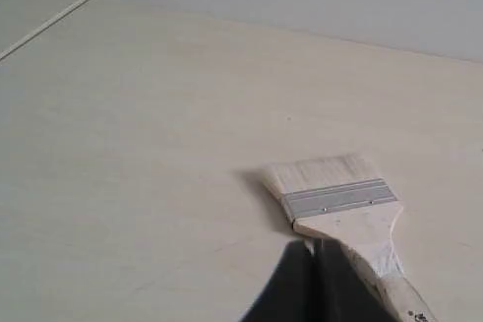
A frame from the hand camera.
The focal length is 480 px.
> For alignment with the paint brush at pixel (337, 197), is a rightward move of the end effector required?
yes
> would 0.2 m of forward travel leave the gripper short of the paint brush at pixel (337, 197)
yes
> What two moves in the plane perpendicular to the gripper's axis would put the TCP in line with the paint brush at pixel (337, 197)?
right: 0.024 m, then down: 0.109 m
